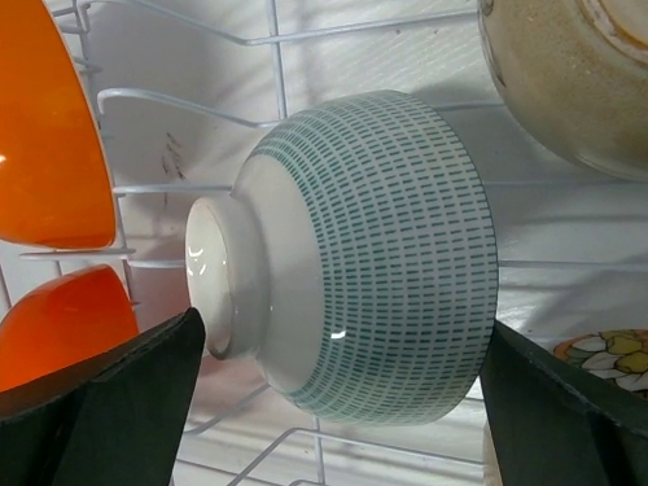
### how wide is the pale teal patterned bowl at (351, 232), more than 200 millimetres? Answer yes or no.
No.

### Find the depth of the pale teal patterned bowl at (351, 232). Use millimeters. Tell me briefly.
116 millimetres or so.

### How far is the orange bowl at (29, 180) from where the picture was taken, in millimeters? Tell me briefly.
187 millimetres.

